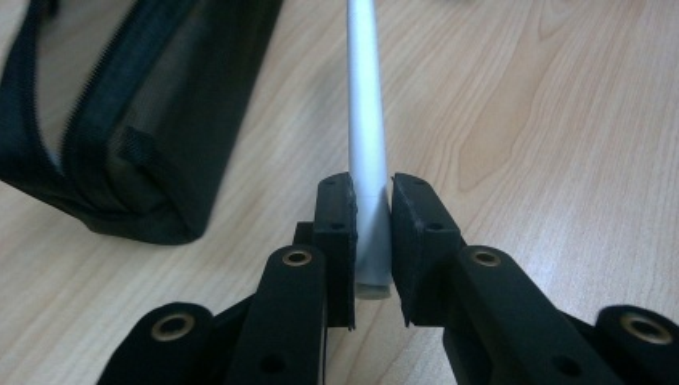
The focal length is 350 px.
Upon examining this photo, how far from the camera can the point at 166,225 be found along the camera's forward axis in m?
0.134

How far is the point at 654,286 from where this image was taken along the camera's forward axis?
0.451 feet

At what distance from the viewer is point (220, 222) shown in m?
0.157

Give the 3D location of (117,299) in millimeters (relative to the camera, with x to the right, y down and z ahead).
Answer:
(-91, 44, 141)

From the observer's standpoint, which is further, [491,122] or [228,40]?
[491,122]

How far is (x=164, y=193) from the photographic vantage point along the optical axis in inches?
4.72

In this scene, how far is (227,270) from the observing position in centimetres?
14.6

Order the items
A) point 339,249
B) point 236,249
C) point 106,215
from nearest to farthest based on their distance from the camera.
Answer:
1. point 339,249
2. point 106,215
3. point 236,249

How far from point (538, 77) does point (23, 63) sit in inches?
9.12

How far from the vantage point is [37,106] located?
106 millimetres

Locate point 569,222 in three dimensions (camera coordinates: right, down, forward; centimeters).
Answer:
(10.1, 1.3, 15.2)

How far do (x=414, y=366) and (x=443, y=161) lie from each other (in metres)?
0.093

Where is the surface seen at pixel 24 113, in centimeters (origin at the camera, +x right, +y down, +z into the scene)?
(-9.5, -2.4, 10.4)

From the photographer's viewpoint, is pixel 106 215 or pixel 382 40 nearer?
pixel 106 215

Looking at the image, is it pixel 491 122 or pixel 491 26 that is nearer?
pixel 491 122

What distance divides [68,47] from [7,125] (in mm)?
36

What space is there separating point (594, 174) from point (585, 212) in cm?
2.3

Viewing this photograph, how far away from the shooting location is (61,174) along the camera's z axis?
107 mm

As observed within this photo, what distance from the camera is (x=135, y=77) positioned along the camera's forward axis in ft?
0.355

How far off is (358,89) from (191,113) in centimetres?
6.2

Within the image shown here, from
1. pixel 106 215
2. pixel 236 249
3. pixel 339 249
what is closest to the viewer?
pixel 339 249

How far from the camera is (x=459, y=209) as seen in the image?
0.157 m

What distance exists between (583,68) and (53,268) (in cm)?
28.8
